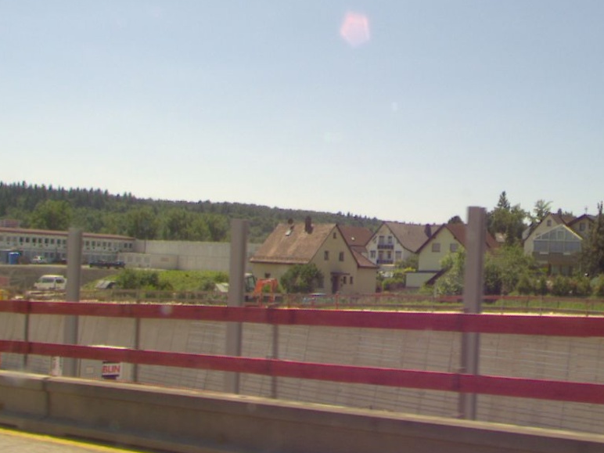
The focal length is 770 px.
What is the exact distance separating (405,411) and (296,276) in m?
42.0

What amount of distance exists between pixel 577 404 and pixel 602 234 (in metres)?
45.9

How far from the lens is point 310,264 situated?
7841 centimetres

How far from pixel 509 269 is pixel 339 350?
1051 inches

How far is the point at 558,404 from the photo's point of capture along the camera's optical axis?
3141cm

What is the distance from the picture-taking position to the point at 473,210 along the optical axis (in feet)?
38.1

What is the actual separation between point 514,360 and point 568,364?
2506 millimetres

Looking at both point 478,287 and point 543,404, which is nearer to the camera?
point 478,287

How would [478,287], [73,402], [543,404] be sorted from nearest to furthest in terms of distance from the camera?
[73,402]
[478,287]
[543,404]

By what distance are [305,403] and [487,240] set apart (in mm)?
29585

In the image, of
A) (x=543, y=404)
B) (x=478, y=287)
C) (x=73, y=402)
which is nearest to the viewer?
(x=73, y=402)

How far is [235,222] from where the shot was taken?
14817 millimetres

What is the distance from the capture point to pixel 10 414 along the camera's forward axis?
26.1 ft

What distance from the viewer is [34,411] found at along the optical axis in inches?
308

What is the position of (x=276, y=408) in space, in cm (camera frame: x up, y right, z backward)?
(-929, -123, -4100)

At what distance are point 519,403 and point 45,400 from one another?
1109 inches

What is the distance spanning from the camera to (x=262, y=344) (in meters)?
42.7

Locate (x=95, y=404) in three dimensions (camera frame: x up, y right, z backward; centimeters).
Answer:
(-157, -183, -722)

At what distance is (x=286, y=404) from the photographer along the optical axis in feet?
133

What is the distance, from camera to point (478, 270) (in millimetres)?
11543

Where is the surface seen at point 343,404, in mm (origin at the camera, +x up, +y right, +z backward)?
(-8591, 2199, -38311)
